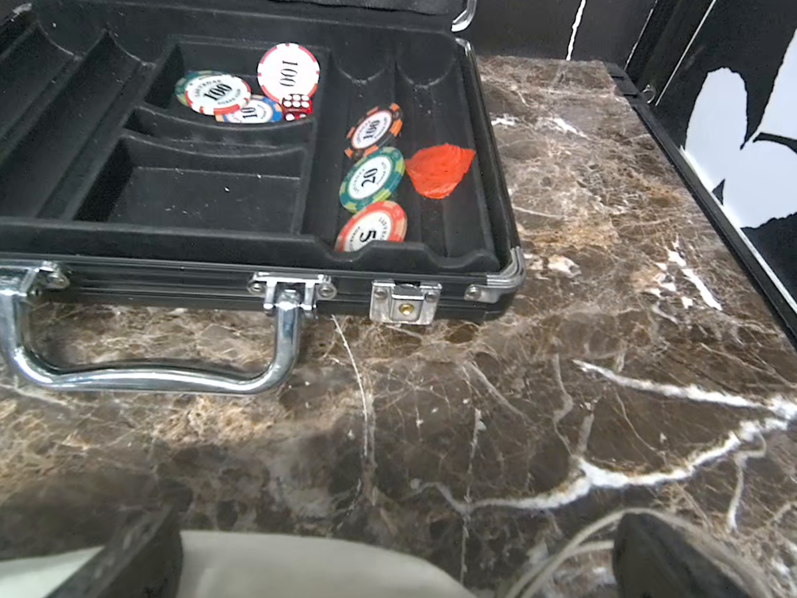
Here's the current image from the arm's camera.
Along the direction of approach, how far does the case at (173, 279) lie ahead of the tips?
9.8 cm.
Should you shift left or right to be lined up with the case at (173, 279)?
Left.
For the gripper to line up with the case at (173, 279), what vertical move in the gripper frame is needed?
0.5 cm up.
